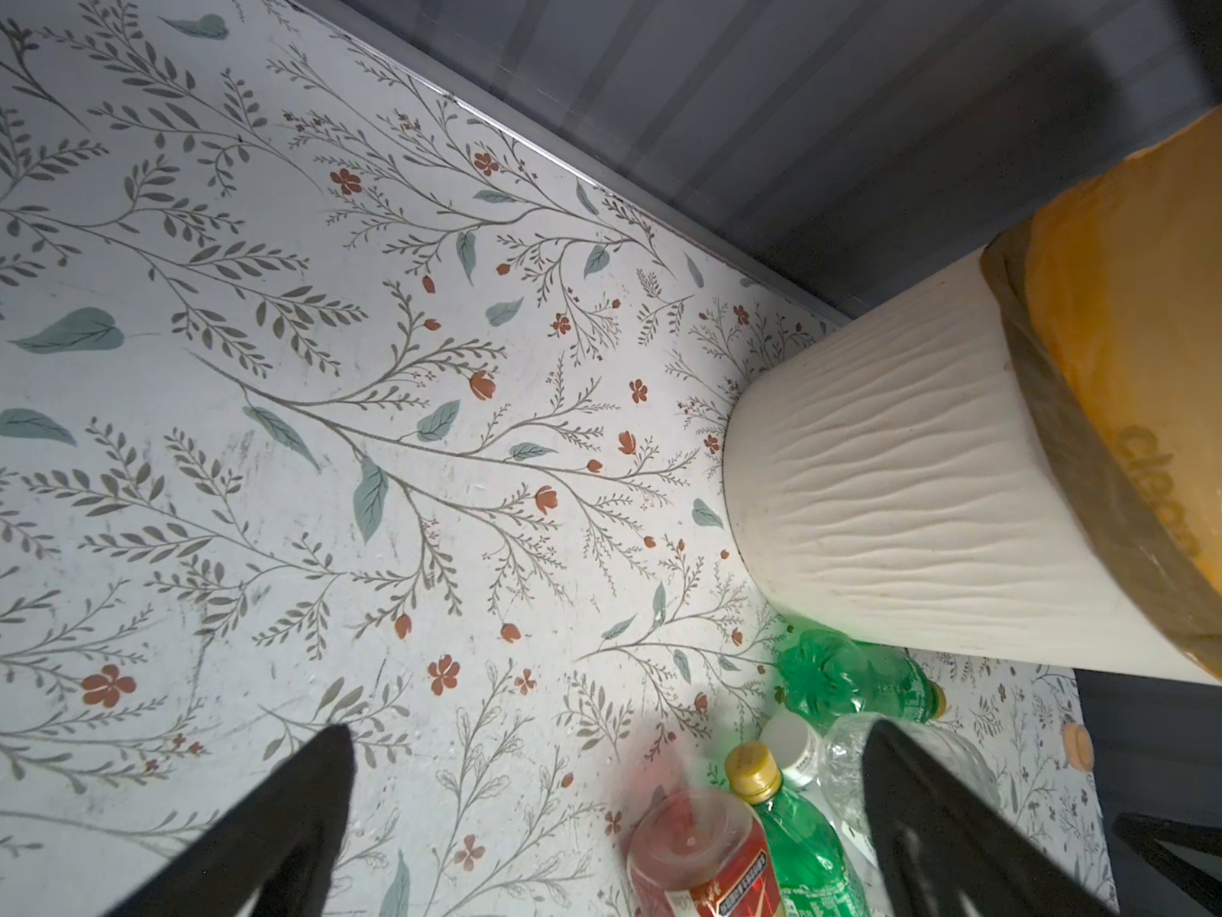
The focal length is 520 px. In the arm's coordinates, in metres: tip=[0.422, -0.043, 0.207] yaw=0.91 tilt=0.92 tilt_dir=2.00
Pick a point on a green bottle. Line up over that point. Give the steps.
Green bottle: at (821, 886)
Going straight down, the gripper lands at: (395, 688)
Gap right in the picture ≈ 0.229 m
Gap up in the picture ≈ -0.104 m
Picture right, in the arm's axes = (cos(yaw), sin(yaw)) = (cos(0.91), sin(0.91)) = (0.614, 0.790)
Picture up, in the arm's axes = (-sin(yaw), cos(yaw)) = (-0.790, 0.614)
Move = gap right × picture right + gap up × picture up = 0.229 × (0.614, 0.790) + (-0.104) × (-0.790, 0.614) = (0.223, 0.117) m
Target = tip + move = (0.422, -0.043) + (0.223, 0.117) = (0.645, 0.074) m
Distance to move = √(0.223² + 0.117²) = 0.252 m
Already lined up (within 0.02 m)? 0.252 ≥ 0.02, so no
